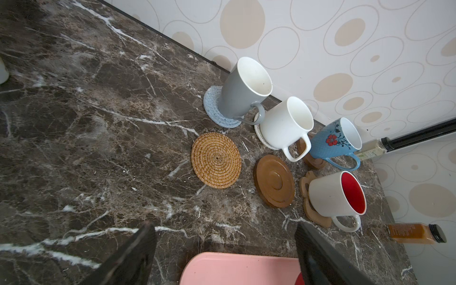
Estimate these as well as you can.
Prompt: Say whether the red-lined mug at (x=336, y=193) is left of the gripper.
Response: Nope

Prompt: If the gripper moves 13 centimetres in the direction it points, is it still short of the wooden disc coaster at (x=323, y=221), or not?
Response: Yep

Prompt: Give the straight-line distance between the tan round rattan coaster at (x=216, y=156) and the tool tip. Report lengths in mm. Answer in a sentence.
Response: Measured from the fingertips, the tan round rattan coaster at (x=216, y=156) is 217 millimetres away.

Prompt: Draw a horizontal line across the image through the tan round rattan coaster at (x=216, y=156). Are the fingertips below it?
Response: Yep.

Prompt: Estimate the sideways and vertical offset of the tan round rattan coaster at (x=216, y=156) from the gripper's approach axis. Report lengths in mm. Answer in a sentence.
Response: The alignment correction needed for the tan round rattan coaster at (x=216, y=156) in gripper coordinates is 16 millimetres to the left and 73 millimetres down.

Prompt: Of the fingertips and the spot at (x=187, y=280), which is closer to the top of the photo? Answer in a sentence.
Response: The fingertips are closer to the top edge than the spot at (x=187, y=280).

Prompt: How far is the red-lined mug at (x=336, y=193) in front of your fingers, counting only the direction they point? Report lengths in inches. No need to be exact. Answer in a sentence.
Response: The forward distance from the fingertips along the gripper's pointing direction to the red-lined mug at (x=336, y=193) is 7 inches.

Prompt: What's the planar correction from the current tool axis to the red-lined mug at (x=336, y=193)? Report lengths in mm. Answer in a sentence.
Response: The alignment correction needed for the red-lined mug at (x=336, y=193) in the gripper's frame is 231 millimetres to the right and 148 millimetres down.

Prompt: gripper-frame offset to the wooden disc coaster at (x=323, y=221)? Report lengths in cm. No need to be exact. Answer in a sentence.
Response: Using the gripper's own axes, the move from the fingertips to the wooden disc coaster at (x=323, y=221) is 24 centimetres to the right, 24 centimetres down and 20 centimetres forward.

